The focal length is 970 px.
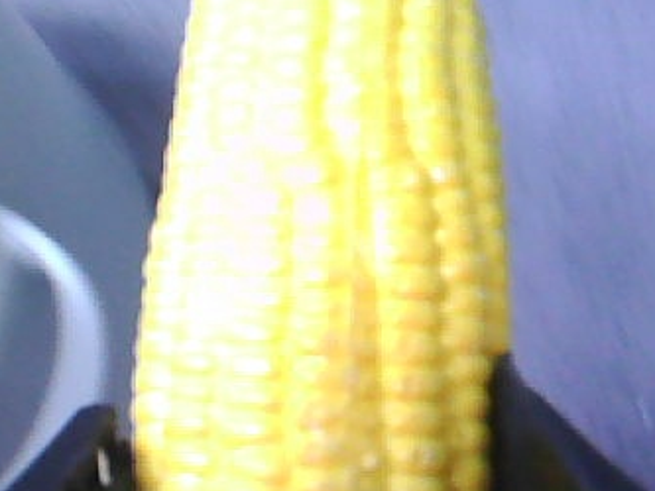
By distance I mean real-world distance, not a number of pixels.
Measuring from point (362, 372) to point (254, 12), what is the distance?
41mm

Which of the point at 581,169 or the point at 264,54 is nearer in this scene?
the point at 264,54

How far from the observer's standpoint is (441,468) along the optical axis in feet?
0.307

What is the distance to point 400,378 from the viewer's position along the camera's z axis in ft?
0.305

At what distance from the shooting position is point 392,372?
3.67 inches

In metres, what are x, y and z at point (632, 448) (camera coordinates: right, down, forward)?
(0.085, 0.057, 0.279)

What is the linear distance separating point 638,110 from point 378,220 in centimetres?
24.7

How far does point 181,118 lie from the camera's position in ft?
0.343

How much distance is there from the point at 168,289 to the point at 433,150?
3.1 centimetres

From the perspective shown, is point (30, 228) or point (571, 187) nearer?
point (30, 228)

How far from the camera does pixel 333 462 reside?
0.088 meters

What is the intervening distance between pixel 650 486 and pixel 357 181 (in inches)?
8.30

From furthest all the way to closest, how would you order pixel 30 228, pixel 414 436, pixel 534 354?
pixel 534 354, pixel 30 228, pixel 414 436

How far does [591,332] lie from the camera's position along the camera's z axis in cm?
29.5

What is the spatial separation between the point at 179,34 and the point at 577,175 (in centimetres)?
16.2

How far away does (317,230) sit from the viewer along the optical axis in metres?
0.094

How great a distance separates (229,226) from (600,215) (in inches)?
9.18

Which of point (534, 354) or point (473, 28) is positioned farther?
point (534, 354)

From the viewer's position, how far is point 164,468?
9.3 cm

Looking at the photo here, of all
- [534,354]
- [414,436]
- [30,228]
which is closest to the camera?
[414,436]

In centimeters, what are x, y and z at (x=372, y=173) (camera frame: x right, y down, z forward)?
(0.5, -0.7, 9.7)

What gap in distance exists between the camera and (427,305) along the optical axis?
3.78 inches

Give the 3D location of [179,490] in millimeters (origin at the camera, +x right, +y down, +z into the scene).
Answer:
(-14, 23, 91)
